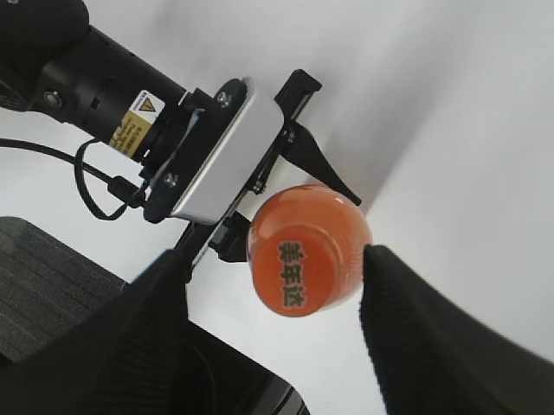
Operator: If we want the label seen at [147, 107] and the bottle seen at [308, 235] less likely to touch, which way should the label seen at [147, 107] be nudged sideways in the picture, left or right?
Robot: Left
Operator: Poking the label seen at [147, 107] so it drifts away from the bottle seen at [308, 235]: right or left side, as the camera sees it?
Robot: Right
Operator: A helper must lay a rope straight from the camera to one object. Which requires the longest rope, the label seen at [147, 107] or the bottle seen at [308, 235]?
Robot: The label
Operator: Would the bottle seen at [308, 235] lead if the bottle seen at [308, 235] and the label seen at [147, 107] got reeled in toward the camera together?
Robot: Yes
